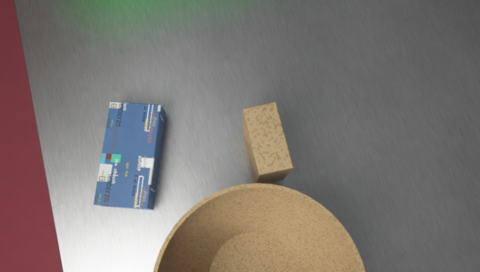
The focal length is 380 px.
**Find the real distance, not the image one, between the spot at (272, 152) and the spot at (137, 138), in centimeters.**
13.7

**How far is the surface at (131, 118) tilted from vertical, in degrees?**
90

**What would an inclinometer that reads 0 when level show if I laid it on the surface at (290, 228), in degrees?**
63

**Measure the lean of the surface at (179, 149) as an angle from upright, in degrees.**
90

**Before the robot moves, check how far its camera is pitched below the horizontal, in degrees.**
76

